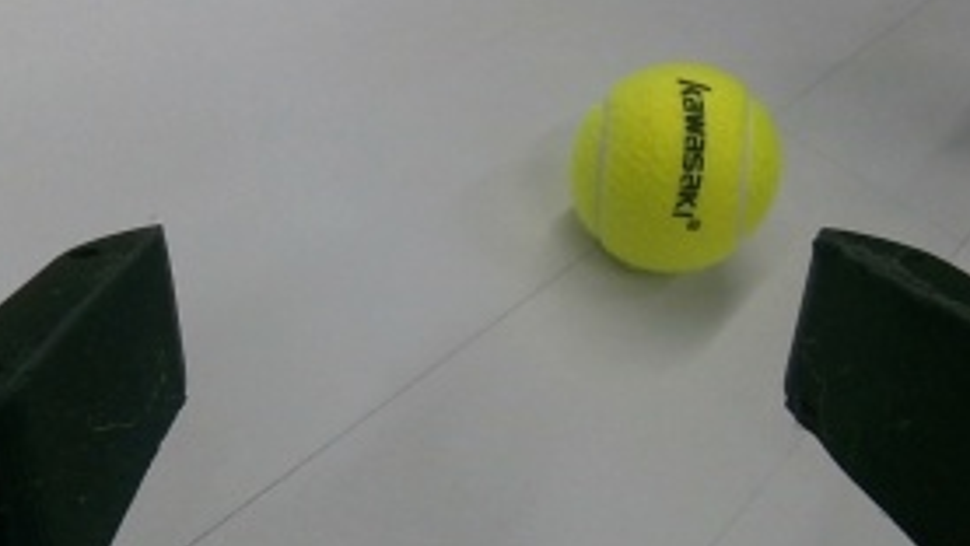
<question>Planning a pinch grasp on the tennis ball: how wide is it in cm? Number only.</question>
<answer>6</answer>
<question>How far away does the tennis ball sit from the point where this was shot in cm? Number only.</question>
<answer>22</answer>
